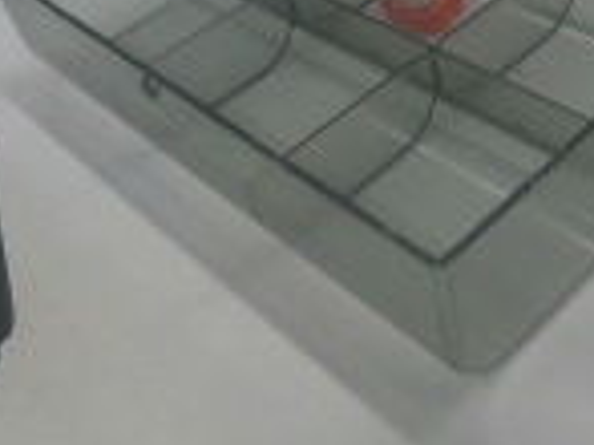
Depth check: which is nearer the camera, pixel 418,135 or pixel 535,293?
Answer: pixel 535,293
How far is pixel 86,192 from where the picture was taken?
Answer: 24.6 cm
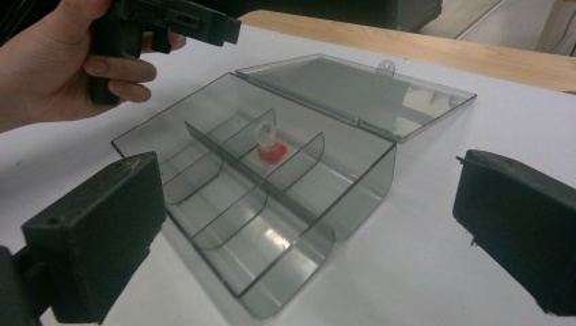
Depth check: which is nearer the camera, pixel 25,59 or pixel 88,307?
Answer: pixel 88,307
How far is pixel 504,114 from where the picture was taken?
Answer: 23.3 cm
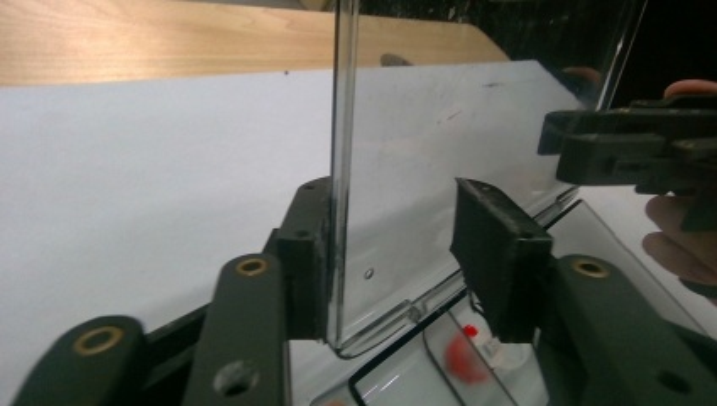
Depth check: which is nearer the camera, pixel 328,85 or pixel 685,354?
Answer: pixel 685,354
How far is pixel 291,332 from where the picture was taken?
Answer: 8.2 cm
